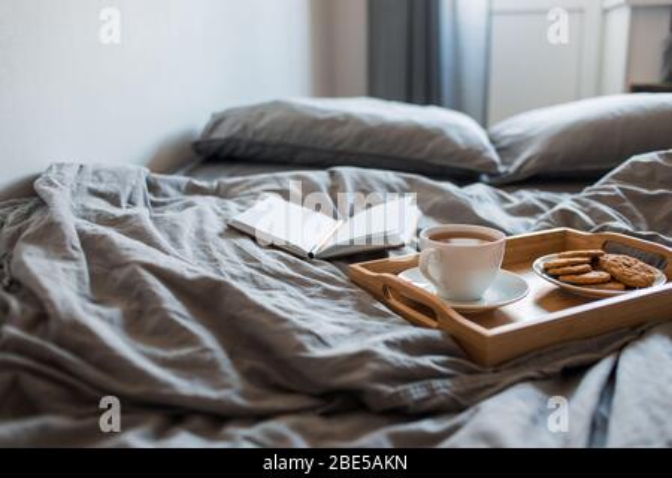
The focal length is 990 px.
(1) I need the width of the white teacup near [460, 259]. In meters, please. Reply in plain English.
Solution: The width of the white teacup near [460, 259] is 0.096 m.
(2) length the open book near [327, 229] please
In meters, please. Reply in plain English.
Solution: The true length of the open book near [327, 229], not its pixel size, is 0.256 m.
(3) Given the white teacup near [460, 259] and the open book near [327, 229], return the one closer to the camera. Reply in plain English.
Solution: The white teacup near [460, 259] and the open book near [327, 229] differ in depth, and the closer of them is the white teacup.
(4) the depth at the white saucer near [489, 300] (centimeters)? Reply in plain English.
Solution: The white saucer near [489, 300] appears at a camera distance of 116.7 cm.
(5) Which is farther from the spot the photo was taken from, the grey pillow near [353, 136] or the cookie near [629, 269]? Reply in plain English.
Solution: Of the grey pillow near [353, 136] and the cookie near [629, 269], the one farther from the camera is the grey pillow.
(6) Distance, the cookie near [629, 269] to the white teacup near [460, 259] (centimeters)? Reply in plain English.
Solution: The direct distance between the cookie near [629, 269] and the white teacup near [460, 259] works out to 22.7 cm.
